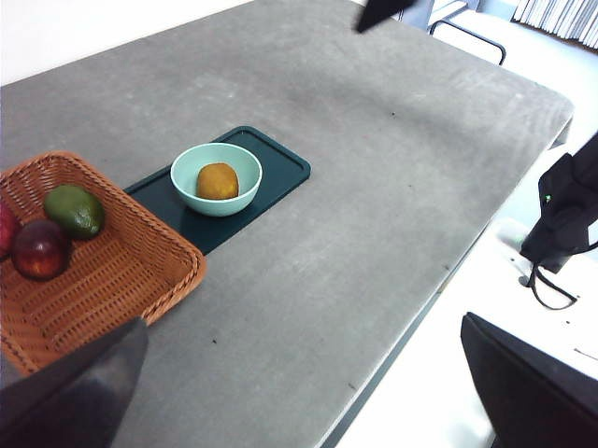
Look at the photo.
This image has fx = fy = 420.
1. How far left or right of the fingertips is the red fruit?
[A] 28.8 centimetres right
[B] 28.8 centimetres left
B
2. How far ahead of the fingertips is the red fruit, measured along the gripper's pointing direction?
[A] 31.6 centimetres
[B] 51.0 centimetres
A
